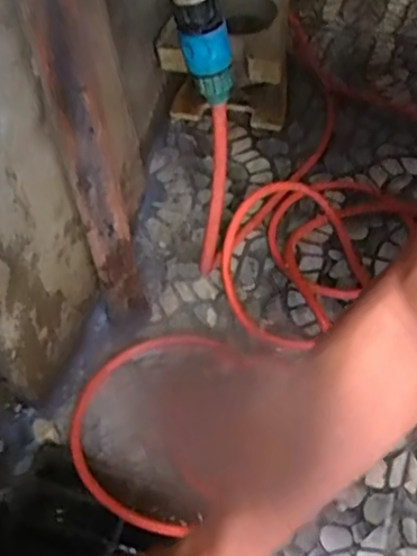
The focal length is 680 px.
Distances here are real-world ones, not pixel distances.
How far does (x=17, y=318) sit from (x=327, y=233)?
0.370m

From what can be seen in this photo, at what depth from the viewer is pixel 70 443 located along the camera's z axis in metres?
0.678

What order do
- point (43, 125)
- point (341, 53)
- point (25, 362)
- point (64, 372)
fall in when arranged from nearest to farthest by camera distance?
point (43, 125) < point (25, 362) < point (64, 372) < point (341, 53)

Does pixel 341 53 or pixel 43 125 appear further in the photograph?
pixel 341 53

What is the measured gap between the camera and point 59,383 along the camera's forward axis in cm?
73.1

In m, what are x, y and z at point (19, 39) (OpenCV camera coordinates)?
(-0.138, -0.176, 0.513)

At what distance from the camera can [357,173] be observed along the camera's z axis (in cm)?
84.9

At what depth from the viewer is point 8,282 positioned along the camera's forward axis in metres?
0.587

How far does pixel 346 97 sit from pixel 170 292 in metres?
0.383

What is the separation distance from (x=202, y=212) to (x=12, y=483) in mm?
368

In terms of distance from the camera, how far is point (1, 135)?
52.8 centimetres

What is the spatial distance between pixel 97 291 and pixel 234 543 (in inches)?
14.84

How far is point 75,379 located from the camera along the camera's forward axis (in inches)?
28.86

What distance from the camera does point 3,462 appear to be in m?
0.695

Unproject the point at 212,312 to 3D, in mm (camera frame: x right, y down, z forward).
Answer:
(6, 38, 759)

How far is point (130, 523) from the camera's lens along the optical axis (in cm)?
64.5

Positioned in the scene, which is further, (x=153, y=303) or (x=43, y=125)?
(x=153, y=303)

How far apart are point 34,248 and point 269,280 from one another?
280mm

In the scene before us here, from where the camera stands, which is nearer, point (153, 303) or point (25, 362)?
point (25, 362)

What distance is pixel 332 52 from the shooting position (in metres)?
0.986

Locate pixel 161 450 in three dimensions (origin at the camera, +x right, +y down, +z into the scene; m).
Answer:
(-0.046, 0.172, 0.687)

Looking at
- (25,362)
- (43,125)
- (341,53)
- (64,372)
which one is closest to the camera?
(43,125)

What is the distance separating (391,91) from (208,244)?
462 millimetres
